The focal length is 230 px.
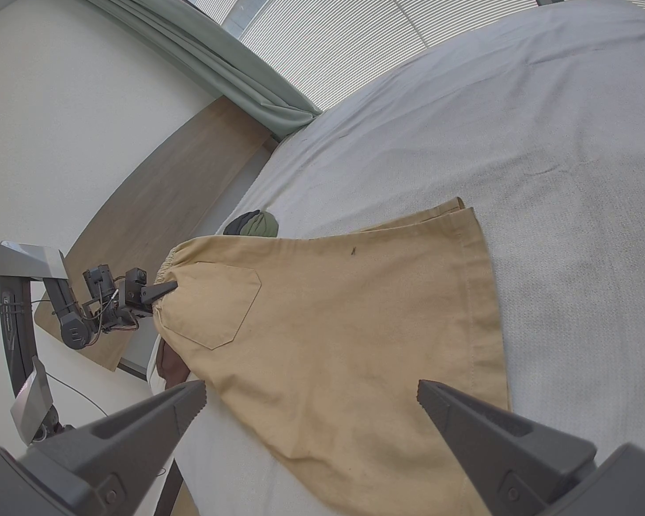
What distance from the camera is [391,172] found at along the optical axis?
33.1cm

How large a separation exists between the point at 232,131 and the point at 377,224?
1.245m

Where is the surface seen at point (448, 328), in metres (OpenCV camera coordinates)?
(0.095, 0.052, 0.156)

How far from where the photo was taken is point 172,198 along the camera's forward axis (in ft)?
2.929

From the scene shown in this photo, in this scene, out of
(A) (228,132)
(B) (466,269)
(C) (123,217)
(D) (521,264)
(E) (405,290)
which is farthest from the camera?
(A) (228,132)

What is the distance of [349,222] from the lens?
328 mm

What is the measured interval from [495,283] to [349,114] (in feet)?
2.499

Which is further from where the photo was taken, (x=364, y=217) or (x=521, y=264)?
(x=364, y=217)

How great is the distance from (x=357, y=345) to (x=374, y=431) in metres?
0.075

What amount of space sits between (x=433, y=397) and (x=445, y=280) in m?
0.123

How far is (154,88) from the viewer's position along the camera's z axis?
35.15 inches

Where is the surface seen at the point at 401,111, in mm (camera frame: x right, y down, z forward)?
(180, -331, 455)

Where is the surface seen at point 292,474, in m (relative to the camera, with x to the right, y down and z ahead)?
(-0.024, 0.192, 0.152)

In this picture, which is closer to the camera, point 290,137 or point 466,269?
point 466,269

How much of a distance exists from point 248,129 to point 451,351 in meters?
1.470

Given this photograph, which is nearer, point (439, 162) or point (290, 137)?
point (439, 162)

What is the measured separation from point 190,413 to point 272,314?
0.658 ft

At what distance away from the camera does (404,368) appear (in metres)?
0.161

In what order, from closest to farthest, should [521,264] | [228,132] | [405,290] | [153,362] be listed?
1. [521,264]
2. [405,290]
3. [153,362]
4. [228,132]

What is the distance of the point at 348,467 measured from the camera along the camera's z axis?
13.2cm

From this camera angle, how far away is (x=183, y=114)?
1.003 m

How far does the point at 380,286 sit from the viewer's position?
218 millimetres

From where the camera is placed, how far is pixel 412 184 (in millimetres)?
281
